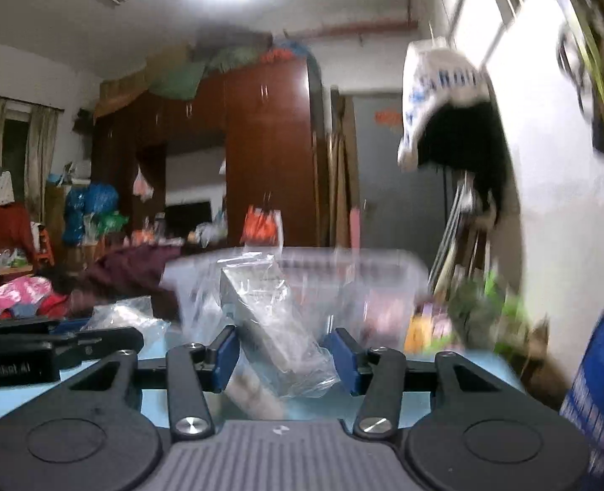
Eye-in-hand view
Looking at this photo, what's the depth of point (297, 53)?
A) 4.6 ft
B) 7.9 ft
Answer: B
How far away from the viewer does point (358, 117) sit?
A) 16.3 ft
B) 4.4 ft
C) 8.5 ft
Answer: C
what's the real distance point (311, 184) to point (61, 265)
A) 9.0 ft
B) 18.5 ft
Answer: A
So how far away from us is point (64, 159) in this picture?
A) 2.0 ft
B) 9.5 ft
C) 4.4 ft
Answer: B
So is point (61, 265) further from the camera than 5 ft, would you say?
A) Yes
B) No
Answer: A
